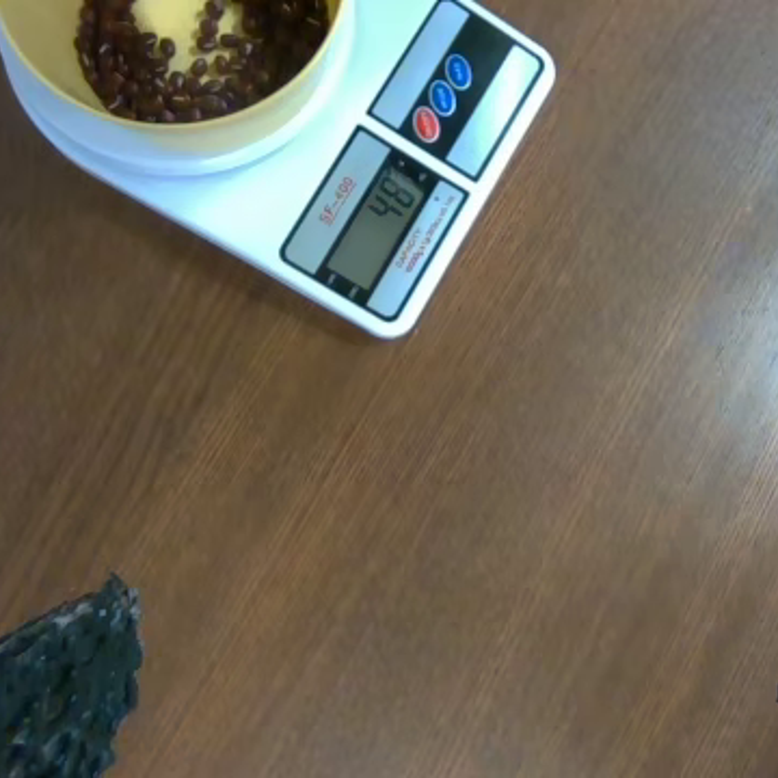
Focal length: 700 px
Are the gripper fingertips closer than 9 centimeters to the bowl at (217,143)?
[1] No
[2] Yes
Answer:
[1]
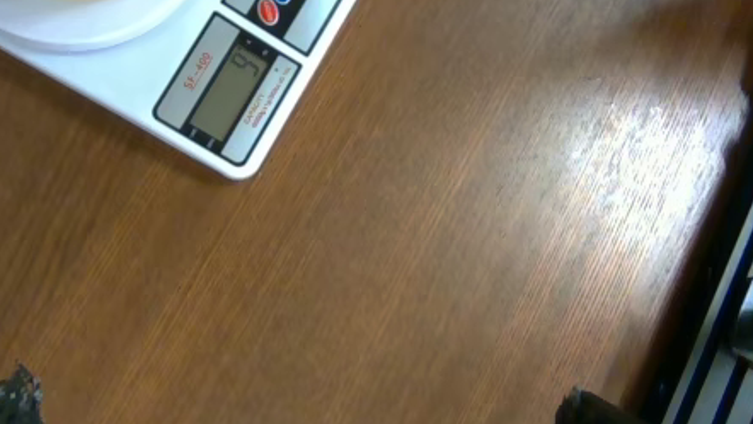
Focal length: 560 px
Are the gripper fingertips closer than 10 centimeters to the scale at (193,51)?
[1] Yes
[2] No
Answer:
[2]
